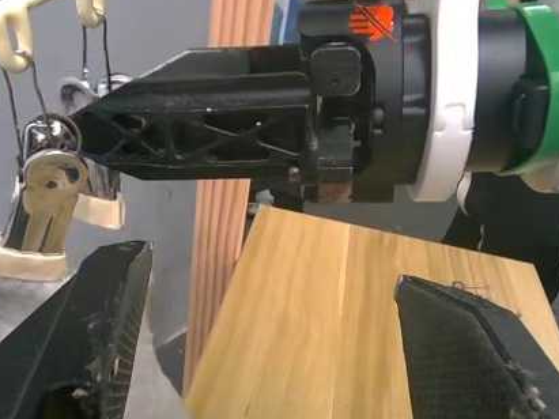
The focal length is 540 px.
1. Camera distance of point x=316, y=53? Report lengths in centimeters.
12.8 centimeters.
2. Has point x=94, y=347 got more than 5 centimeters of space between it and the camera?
yes
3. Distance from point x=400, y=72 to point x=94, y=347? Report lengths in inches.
3.9 inches or so.
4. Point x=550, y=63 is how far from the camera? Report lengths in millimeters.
Roughly 133 millimeters from the viewpoint.
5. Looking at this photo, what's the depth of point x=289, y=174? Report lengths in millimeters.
141 millimeters, roughly.
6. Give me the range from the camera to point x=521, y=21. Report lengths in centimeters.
The depth is 14.1 centimeters.
